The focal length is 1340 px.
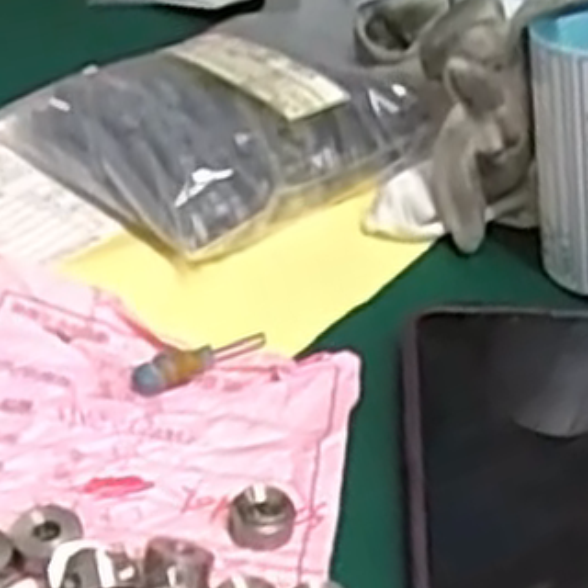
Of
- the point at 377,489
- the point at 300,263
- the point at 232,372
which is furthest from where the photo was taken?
the point at 300,263

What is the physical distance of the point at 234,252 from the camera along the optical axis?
514mm

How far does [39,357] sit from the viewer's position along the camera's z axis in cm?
45.5

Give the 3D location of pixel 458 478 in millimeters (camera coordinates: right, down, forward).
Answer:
(68, 76, 548)

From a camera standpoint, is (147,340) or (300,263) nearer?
(147,340)

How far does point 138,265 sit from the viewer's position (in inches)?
20.16

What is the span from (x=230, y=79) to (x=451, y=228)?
11.0cm

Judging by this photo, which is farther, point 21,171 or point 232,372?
point 21,171

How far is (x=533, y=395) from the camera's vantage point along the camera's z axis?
21.20 inches

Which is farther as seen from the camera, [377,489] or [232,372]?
[232,372]

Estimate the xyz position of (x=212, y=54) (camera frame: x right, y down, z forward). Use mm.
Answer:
(-34, -100, 575)

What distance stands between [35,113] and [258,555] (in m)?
0.25

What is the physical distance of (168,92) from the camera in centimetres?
56.0

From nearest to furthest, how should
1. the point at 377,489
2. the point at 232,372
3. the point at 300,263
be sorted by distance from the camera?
the point at 377,489, the point at 232,372, the point at 300,263

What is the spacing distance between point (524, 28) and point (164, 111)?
15.6 centimetres

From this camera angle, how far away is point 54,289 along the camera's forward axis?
46.7cm

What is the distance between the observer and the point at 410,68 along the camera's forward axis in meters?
0.57

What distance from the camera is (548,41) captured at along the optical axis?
1.530 feet

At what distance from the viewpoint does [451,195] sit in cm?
51.2

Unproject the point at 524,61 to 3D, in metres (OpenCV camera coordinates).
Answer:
(0.082, -0.082, 0.476)

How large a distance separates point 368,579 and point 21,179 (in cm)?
25.1

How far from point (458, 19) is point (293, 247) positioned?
0.11 meters

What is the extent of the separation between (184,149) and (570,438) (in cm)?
19.2
